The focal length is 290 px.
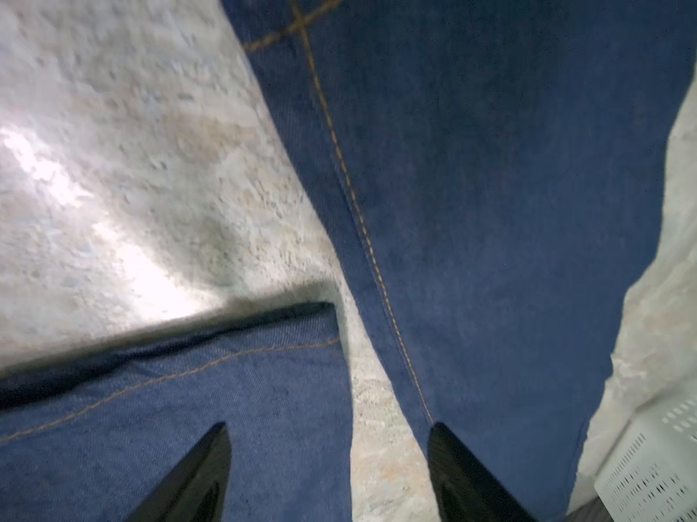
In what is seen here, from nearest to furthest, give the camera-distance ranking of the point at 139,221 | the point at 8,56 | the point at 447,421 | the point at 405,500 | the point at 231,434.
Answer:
the point at 8,56 < the point at 139,221 < the point at 231,434 < the point at 447,421 < the point at 405,500

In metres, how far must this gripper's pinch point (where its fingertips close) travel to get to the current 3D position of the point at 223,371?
0.052

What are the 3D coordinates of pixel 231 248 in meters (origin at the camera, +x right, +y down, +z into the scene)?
(-0.040, -0.004, 0.096)

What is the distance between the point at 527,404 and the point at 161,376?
27.8 centimetres

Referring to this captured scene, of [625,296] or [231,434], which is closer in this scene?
[231,434]

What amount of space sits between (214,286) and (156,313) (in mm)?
21

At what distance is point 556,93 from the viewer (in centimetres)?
11.4

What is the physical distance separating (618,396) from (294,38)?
48.3 centimetres

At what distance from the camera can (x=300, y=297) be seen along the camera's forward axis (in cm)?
11.7

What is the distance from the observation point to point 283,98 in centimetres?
8.0

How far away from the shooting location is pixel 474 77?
0.099 meters

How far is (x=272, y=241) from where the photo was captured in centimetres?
10.0

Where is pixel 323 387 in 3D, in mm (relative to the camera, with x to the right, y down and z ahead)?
(-13, 60, 147)

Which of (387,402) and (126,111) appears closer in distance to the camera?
(126,111)

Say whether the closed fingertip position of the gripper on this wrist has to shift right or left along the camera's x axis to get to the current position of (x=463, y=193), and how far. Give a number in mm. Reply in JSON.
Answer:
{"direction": "right", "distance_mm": 52}

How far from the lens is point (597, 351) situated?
256mm

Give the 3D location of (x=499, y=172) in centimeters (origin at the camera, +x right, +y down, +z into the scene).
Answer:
(6.0, -3.4, 12.3)

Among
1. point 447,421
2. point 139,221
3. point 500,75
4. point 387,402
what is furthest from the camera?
point 447,421

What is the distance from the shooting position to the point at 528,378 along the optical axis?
0.230m

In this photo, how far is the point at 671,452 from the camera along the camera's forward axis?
36.3cm

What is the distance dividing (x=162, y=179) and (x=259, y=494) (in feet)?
0.600

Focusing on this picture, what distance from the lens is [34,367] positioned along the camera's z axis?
0.089 meters

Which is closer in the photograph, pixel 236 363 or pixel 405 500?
pixel 236 363

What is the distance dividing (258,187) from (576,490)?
78.0 cm

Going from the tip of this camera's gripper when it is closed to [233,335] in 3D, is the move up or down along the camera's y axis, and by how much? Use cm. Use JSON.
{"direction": "up", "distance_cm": 2.5}

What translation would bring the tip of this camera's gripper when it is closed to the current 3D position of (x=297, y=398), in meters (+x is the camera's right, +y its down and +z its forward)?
(-0.020, 0.012, 0.050)

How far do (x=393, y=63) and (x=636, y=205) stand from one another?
0.548 feet
